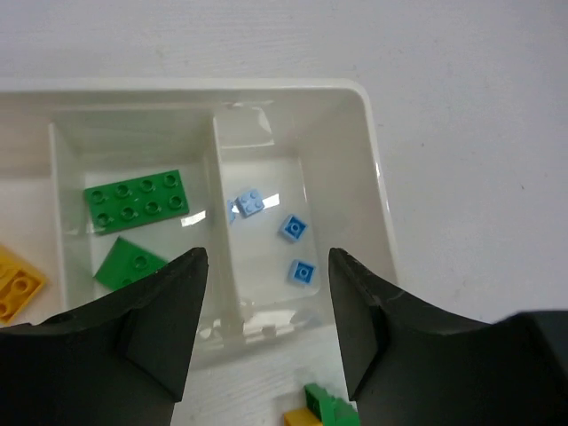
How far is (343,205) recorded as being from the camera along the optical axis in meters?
0.233

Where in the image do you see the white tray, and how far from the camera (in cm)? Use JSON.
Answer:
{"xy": [373, 151], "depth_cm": 20.1}

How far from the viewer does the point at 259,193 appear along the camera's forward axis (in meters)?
0.271

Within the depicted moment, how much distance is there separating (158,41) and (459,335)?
0.302 m

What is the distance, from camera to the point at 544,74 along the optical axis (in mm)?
391

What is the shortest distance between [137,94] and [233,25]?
0.159 meters

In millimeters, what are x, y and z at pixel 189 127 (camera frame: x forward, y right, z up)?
(215, -60, 56)

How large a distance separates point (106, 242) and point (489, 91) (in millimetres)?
392

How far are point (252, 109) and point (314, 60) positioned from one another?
0.134 meters

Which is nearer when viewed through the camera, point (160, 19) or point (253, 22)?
point (160, 19)

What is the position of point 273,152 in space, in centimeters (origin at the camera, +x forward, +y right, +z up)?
(27.6, -1.0, 5.2)

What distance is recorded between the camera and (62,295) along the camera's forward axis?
17.0 cm

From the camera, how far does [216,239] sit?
25.7 centimetres

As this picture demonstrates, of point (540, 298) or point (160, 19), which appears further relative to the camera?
point (540, 298)

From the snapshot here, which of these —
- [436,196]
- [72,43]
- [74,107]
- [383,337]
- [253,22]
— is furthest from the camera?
[436,196]

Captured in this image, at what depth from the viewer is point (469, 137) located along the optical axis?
34.6cm

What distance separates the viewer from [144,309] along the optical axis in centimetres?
8.2

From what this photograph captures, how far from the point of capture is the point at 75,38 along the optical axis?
10.05 inches

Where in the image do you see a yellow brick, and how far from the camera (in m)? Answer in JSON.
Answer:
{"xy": [16, 282], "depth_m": 0.206}
